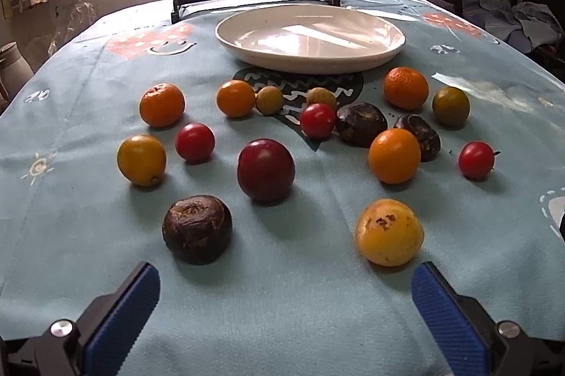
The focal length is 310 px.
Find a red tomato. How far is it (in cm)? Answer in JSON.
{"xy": [195, 141], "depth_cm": 22.6}
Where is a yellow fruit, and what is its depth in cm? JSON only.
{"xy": [389, 234], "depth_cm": 14.8}
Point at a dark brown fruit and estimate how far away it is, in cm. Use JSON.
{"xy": [198, 225], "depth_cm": 16.6}
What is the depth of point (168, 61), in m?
0.384
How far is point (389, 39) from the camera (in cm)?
39.5
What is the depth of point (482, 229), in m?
0.174
